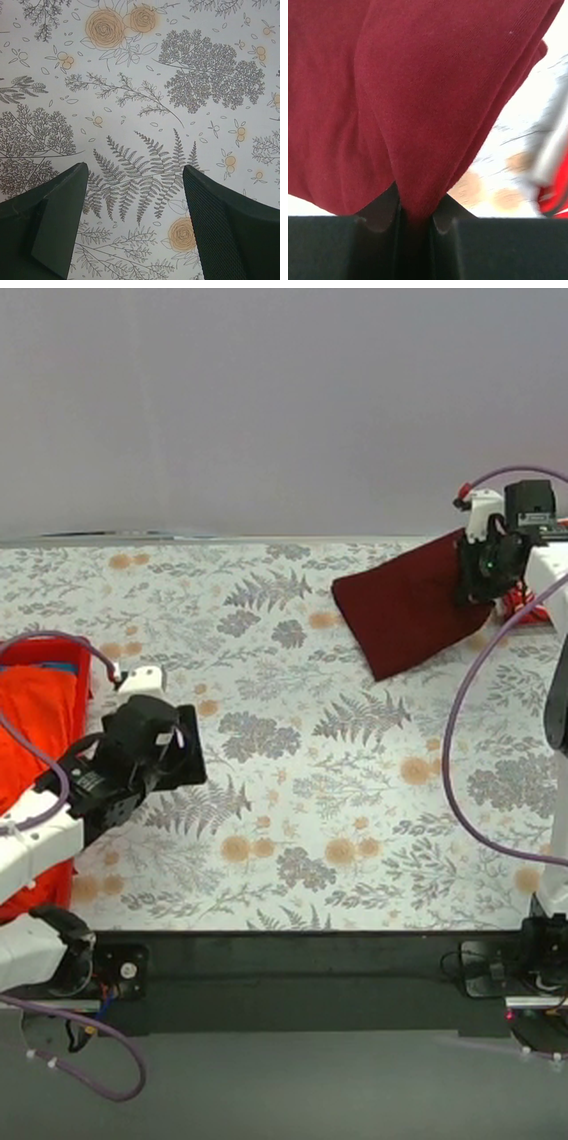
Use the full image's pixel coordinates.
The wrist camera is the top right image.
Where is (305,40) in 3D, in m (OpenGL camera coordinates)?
(-0.086, 0.069, -0.168)

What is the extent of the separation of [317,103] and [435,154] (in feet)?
0.36

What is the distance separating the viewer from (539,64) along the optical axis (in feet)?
0.68

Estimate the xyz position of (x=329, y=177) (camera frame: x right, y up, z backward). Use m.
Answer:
(-0.071, -0.027, -0.175)

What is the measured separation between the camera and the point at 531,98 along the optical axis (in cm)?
21.1

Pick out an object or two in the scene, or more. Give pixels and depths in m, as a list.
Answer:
- folded dark maroon t-shirt (386,95): 0.110 m

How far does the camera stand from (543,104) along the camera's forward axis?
0.21 meters

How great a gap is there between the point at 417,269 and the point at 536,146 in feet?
0.56

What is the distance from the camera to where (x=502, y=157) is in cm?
22.2

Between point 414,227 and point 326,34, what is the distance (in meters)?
0.13

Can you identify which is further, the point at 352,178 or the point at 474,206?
the point at 474,206

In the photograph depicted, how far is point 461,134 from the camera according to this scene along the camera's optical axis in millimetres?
93

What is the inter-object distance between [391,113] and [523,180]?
162 millimetres

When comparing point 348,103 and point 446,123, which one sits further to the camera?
point 348,103

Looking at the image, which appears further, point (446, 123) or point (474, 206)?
point (474, 206)

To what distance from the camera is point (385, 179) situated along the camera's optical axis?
0.14 meters

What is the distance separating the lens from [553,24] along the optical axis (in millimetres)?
200

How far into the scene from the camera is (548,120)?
8.42 inches
